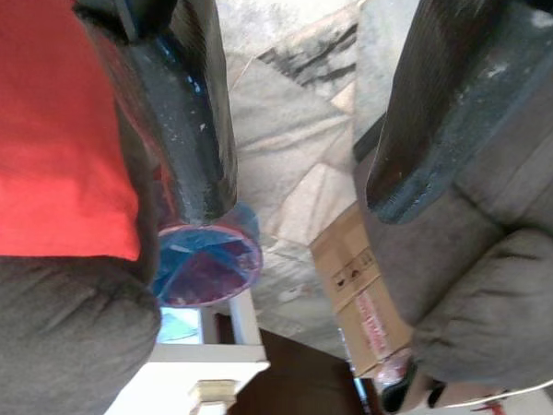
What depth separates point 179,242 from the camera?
699mm

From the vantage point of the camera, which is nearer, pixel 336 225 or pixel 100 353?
pixel 100 353

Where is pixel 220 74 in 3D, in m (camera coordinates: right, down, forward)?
(-0.011, -0.027, 0.073)

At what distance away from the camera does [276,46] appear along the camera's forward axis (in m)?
0.725

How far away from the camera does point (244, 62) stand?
735 millimetres

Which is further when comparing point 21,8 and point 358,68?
point 358,68

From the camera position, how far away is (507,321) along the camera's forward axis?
50.9 cm

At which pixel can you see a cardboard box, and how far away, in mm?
(359, 283), 979 mm

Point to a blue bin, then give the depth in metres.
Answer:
[207, 266], 0.848 metres

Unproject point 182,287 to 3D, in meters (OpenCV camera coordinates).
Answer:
(-0.216, 0.182, 0.824)

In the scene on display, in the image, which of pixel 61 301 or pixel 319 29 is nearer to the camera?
pixel 61 301

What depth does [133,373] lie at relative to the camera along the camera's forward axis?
36.1 centimetres

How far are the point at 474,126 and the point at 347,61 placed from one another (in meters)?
0.783

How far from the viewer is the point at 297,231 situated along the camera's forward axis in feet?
3.696

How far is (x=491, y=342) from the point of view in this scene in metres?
0.518

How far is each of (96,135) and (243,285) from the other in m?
0.560

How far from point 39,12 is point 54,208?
7.33 inches

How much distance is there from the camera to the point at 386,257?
28.07 inches

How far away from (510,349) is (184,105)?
2.059 ft
